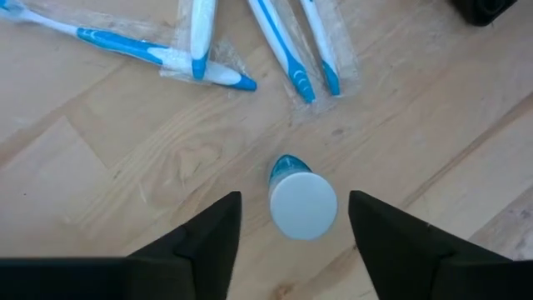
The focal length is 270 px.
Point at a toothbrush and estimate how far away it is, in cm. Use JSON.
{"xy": [276, 34], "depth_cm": 17.6}
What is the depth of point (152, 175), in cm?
18.3
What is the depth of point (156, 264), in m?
0.044
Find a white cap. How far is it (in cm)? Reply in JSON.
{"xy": [302, 195], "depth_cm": 9.9}
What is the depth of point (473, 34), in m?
0.181
